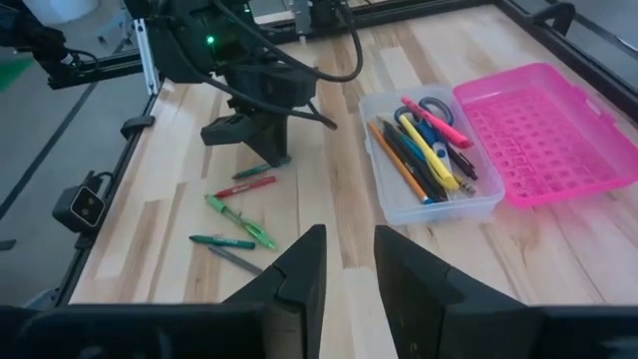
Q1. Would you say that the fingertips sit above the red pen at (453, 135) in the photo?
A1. no

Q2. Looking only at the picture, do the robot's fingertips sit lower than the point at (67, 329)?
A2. no

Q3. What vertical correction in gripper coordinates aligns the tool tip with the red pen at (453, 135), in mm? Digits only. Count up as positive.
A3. -30

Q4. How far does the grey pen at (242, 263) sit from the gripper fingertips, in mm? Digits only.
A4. 285

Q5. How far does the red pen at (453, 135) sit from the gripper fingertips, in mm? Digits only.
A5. 339

